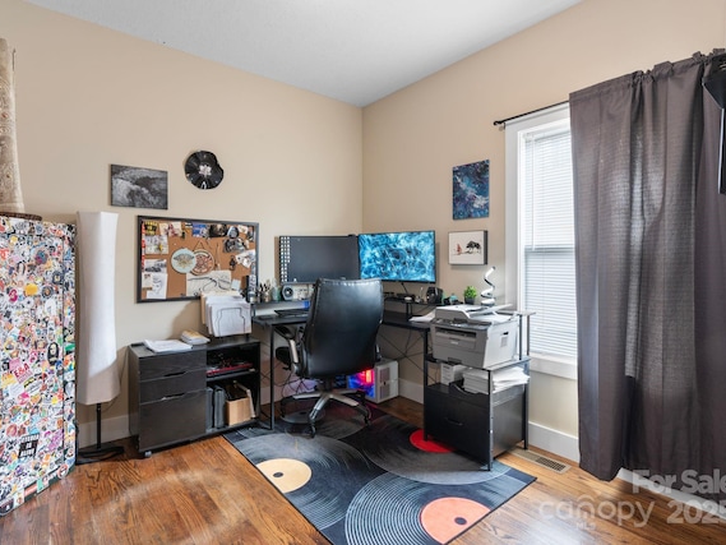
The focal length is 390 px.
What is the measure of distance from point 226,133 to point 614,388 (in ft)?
10.1

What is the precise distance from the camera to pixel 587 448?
84.5 inches

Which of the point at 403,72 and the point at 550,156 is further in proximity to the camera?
the point at 403,72

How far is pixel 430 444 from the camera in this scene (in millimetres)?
2552

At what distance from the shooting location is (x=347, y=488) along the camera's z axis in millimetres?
2069

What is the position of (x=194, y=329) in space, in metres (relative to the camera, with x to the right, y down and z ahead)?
(-1.27, 0.43, 2.91)

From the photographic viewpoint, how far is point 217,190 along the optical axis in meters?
3.00

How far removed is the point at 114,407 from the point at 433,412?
2145 mm

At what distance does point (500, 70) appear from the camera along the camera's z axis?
2.72 meters

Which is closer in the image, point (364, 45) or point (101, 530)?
point (101, 530)

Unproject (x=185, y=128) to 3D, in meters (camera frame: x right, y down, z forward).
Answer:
(-1.31, -1.06, 2.84)

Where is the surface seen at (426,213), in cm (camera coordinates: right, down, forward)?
(53, -49, 326)

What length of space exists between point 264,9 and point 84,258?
6.03 feet

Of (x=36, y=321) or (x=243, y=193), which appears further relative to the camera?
(x=243, y=193)

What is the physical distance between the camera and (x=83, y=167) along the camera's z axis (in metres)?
2.44

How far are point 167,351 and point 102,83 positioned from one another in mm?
1794

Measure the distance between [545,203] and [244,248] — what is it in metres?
2.23

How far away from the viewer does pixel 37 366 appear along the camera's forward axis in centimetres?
197

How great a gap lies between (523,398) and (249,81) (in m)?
3.14

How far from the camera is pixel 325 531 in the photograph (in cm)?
173

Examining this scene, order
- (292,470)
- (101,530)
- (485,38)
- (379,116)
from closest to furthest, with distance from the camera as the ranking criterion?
(101,530) → (292,470) → (485,38) → (379,116)

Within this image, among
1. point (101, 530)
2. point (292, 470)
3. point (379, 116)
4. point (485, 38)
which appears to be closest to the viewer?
point (101, 530)

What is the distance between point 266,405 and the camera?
3257mm
